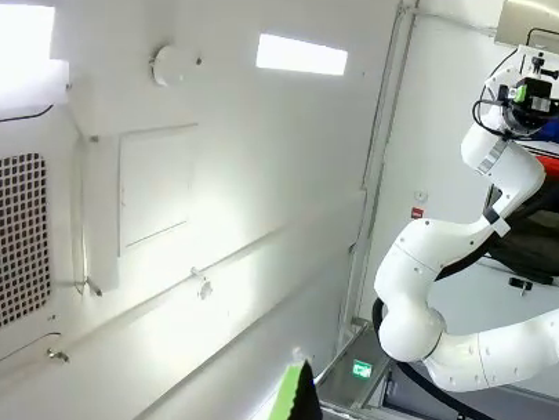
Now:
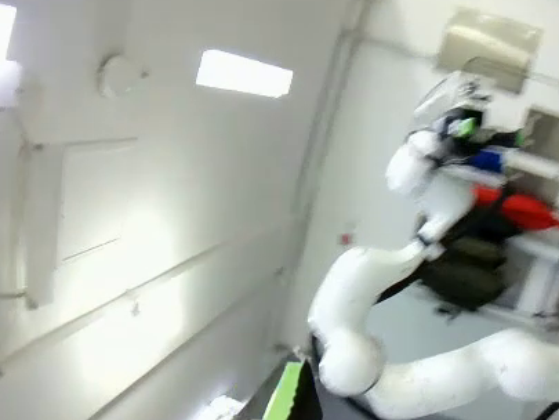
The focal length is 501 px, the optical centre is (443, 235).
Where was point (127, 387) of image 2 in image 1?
[195, 368]
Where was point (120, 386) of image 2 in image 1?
[188, 367]
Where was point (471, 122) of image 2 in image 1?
[522, 90]
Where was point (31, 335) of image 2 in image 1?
[96, 320]
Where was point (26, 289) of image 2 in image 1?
[90, 276]
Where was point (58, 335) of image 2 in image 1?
[124, 319]
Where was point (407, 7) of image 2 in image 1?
out of view
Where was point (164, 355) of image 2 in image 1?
[233, 336]
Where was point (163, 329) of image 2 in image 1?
[231, 310]
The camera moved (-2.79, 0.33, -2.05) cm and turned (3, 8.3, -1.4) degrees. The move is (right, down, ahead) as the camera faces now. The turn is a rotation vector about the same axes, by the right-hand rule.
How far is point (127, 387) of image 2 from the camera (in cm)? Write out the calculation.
Same point in image 1: (195, 368)
Lens distortion: too large to triangulate
Estimated depth ≈ 201.7 cm
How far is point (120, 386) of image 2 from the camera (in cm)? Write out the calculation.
Same point in image 1: (188, 367)
Lens distortion: too large to triangulate
Estimated depth ≈ 195.9 cm
